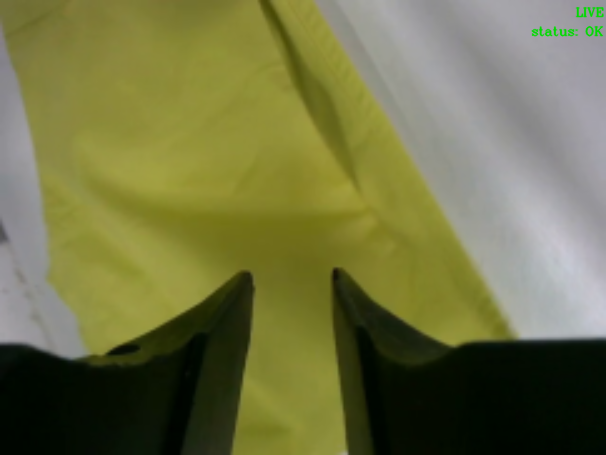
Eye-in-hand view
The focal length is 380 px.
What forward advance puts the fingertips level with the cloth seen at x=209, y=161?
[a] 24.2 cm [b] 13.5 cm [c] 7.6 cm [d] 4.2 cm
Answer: b
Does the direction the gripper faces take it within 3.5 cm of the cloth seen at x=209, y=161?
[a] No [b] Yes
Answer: a
